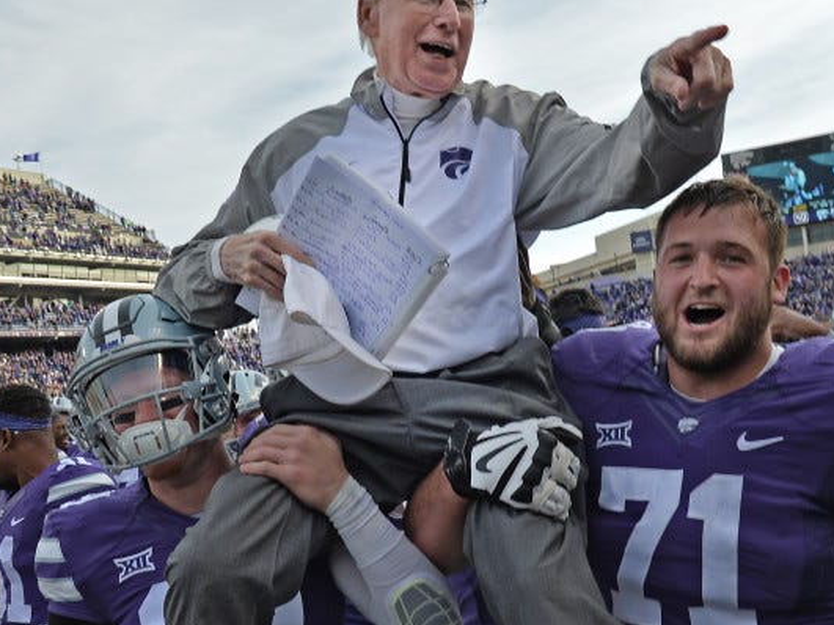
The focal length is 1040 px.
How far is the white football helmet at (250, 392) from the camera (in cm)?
693.0
